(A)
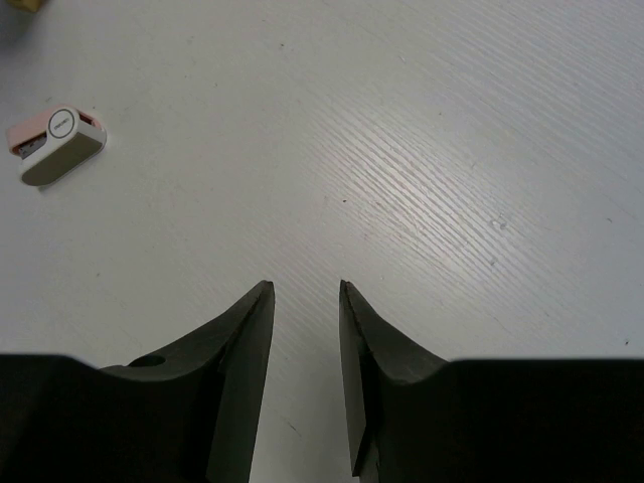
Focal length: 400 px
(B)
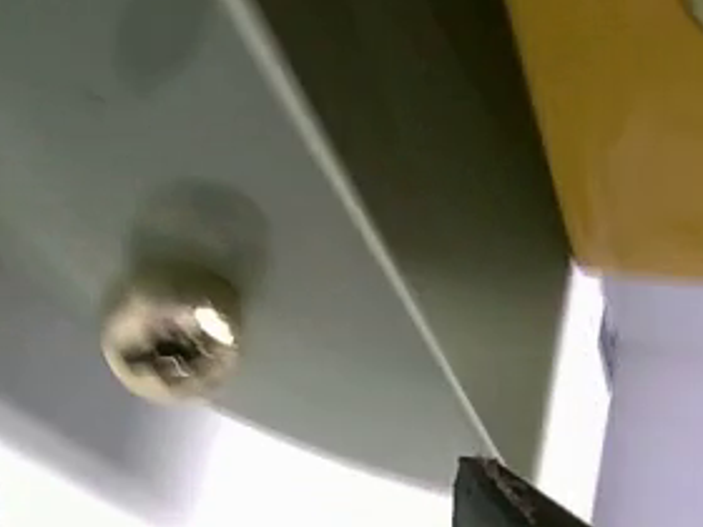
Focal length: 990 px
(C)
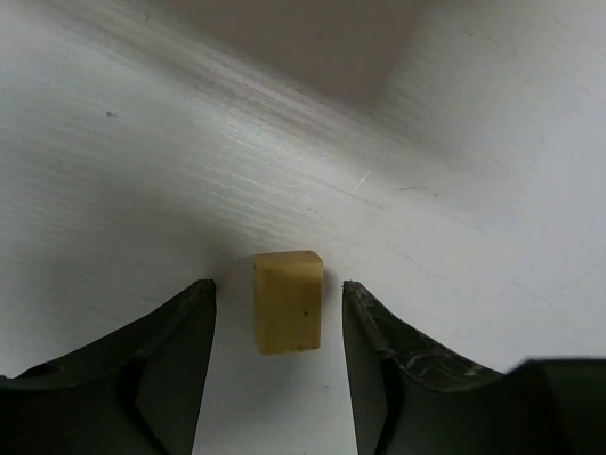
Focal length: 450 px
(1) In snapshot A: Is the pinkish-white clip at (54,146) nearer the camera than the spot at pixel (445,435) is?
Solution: no
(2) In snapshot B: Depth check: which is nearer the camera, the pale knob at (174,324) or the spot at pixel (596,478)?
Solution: the pale knob at (174,324)
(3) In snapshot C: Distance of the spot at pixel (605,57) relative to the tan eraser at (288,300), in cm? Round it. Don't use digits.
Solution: fifteen centimetres
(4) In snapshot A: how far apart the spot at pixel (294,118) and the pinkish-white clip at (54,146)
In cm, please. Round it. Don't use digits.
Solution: sixteen centimetres
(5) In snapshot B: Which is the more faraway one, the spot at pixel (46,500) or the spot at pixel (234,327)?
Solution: the spot at pixel (46,500)
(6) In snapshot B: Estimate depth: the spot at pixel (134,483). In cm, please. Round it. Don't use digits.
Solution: twenty-four centimetres
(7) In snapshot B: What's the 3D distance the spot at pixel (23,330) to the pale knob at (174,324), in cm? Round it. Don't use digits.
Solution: seven centimetres
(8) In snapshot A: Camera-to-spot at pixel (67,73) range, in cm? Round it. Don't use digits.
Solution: thirty centimetres
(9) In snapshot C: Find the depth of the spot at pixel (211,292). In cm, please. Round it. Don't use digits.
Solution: fourteen centimetres
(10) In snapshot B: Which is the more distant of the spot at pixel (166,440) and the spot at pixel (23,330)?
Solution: the spot at pixel (166,440)
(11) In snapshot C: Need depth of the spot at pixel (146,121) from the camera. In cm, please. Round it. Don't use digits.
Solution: thirteen centimetres
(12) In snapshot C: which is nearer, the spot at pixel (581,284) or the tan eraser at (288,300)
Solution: the tan eraser at (288,300)
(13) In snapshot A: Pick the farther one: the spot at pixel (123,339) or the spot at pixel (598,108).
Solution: the spot at pixel (123,339)
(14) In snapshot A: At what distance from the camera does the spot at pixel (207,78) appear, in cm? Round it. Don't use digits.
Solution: twenty-eight centimetres
